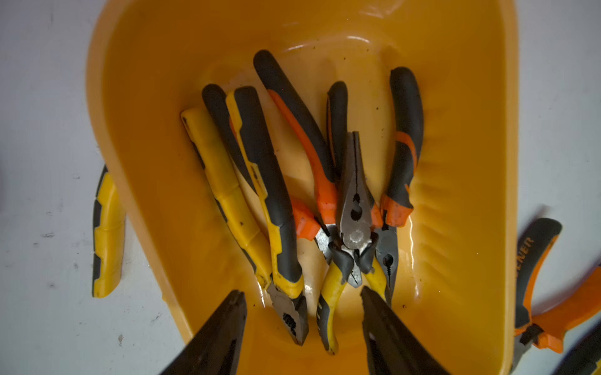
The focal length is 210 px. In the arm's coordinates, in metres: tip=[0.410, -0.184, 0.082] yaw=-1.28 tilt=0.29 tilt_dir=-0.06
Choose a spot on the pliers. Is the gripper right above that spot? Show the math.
Pliers: at (541, 330)
Going straight down, the gripper lands at: (295, 256)
Gap right in the image ≈ 0.218 m
Gap up in the image ≈ -0.088 m
Image right, in the arm's axes = (cos(yaw), sin(yaw)) = (cos(-1.28), sin(-1.28)) = (0.287, -0.958)
Image up, in the arm's axes = (-sin(yaw), cos(yaw)) = (0.958, 0.287)
Move = gap right × image right + gap up × image up = 0.218 × (0.287, -0.958) + (-0.088) × (0.958, 0.287) = (-0.022, -0.234) m
New position = tip + move = (0.410, -0.184) + (-0.022, -0.234) = (0.388, -0.418) m
Length of the move = √((-0.022)² + (-0.234)²) = 0.235 m
Lined up (within 0.02 m)? 0.235 ≥ 0.02, so no
